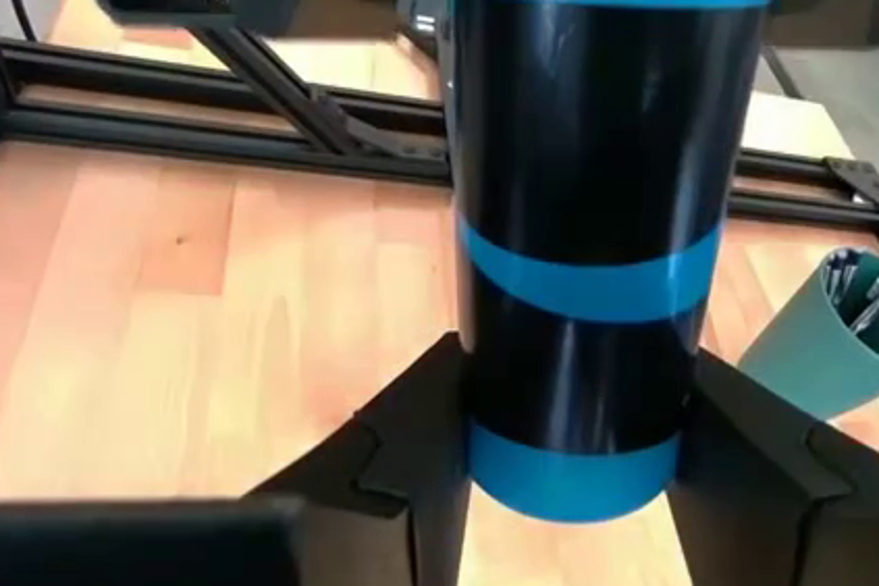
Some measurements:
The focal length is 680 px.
Right now, the bottle located at [603, 171] is 5 cm from the gripper tips.
